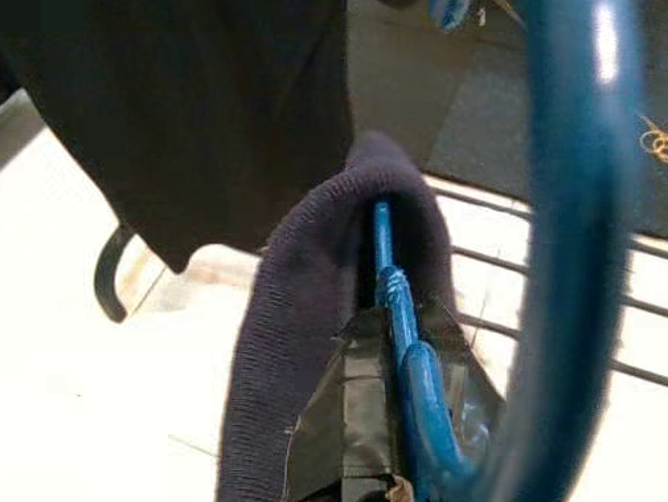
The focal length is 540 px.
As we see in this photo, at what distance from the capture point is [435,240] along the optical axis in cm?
12.3

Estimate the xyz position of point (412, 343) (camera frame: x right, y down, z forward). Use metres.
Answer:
(0.011, 0.013, 0.075)

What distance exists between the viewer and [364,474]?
6.0cm

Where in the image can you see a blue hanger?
[574, 213]

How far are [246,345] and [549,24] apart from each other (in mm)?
75

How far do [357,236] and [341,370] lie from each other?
0.158 feet

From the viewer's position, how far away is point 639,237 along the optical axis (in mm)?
925

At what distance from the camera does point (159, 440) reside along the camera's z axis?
0.779 metres

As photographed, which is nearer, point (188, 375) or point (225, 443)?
point (225, 443)

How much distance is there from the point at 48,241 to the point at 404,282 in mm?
1056

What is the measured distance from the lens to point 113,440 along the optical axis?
0.783 metres

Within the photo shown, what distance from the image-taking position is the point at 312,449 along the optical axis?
6.6 centimetres

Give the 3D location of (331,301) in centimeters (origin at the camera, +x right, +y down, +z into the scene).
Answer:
(-0.1, 1.1, 11.4)

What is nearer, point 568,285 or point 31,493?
point 568,285

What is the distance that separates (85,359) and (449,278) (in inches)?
33.87

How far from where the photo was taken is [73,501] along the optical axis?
0.741 meters

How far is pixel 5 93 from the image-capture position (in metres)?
0.496

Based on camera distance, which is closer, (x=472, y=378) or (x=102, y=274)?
(x=472, y=378)
